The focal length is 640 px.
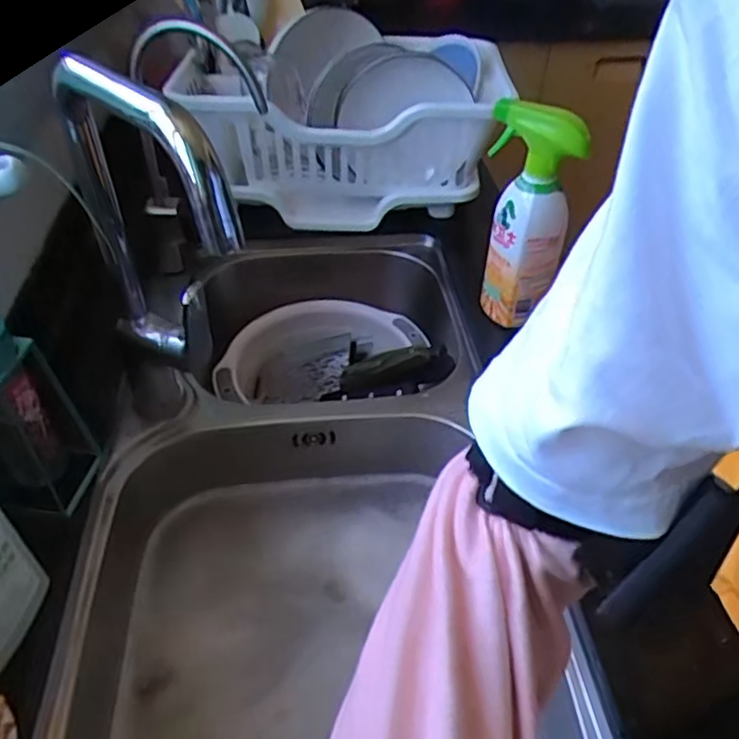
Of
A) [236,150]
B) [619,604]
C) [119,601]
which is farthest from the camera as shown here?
[236,150]

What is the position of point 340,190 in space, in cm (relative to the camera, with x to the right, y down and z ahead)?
(-3.8, -23.2, 82.9)

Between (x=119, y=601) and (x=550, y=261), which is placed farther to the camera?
(x=550, y=261)

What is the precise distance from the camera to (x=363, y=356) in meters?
0.79

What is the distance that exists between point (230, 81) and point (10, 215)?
468 mm

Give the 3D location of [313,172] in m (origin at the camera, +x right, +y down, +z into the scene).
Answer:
(-0.072, -0.255, 0.828)

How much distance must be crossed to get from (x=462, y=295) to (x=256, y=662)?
0.52 metres

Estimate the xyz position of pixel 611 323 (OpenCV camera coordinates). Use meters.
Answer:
(0.074, -0.014, 0.194)

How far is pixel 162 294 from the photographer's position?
0.79 meters

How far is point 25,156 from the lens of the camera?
0.43 metres

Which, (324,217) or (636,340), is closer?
(636,340)

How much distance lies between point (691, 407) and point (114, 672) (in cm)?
52.6

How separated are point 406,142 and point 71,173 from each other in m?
0.43

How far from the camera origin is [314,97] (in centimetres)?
80.5

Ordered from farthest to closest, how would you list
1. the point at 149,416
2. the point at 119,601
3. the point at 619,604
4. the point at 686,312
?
the point at 149,416 → the point at 119,601 → the point at 619,604 → the point at 686,312

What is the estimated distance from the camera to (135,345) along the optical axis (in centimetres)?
58.1

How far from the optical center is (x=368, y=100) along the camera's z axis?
81.8 cm

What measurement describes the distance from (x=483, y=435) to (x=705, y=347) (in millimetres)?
95

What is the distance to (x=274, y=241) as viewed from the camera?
0.83m

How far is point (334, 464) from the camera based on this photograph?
68.4cm

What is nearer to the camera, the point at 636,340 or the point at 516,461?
the point at 636,340

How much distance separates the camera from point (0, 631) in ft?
1.36

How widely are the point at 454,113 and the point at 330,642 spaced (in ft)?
1.91
